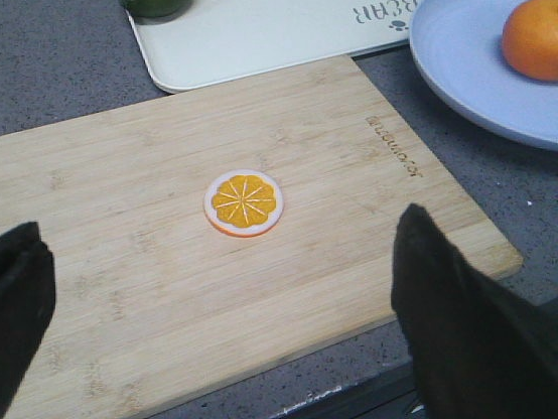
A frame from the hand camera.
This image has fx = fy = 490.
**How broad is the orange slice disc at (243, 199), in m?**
roughly 0.057 m

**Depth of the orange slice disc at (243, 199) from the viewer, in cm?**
roughly 35.2 cm

